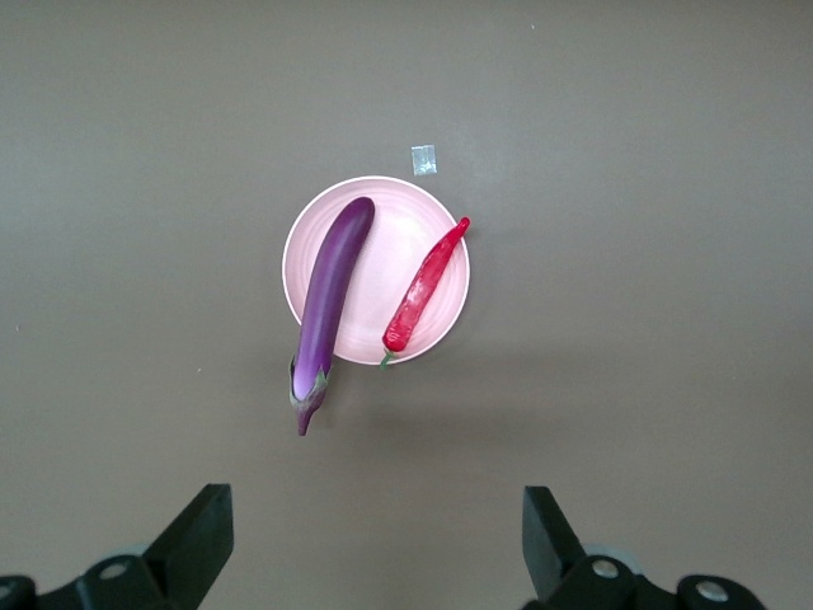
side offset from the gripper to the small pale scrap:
1.0in to the right
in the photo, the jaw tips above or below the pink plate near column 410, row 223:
below
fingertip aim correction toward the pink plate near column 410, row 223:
0.4in to the right, 4.8in up
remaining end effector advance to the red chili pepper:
13.7in
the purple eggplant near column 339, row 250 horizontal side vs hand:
left
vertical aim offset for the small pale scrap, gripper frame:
7.2in up
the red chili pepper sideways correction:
1.0in to the right
